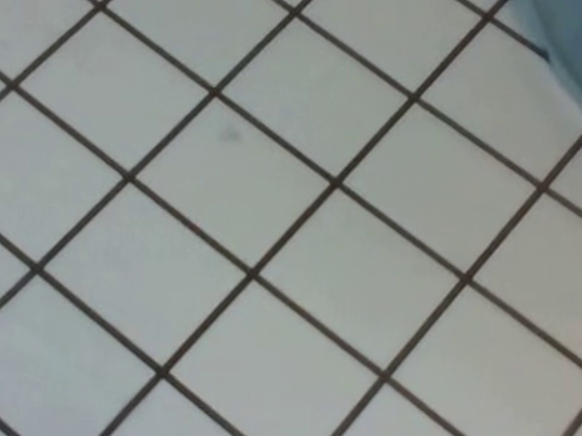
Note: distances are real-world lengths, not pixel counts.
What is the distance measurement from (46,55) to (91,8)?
2.3 cm

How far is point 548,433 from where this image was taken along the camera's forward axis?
308mm

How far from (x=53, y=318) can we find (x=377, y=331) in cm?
9.3

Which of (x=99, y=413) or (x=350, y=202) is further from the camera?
(x=350, y=202)

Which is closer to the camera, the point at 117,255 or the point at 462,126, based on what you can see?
the point at 117,255

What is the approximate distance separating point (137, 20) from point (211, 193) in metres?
0.066

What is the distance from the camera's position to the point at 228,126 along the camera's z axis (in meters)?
0.344

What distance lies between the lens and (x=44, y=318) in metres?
0.313

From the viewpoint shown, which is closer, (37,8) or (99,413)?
(99,413)

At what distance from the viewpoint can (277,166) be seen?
1.112 feet

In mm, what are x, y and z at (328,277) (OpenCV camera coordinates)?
(11, 17, 324)

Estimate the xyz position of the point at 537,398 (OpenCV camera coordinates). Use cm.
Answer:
(6.9, 5.1, 31.2)

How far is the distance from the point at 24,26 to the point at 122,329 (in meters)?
0.109

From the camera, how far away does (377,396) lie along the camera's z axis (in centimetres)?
30.9

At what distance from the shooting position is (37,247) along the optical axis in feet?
1.057

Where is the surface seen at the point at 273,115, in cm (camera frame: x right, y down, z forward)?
(-0.5, -3.2, 34.6)

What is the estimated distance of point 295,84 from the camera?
35.2 cm

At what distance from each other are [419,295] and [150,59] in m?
0.114

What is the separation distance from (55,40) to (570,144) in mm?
165

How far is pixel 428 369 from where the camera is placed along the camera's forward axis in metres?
0.313

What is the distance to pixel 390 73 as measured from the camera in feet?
1.167
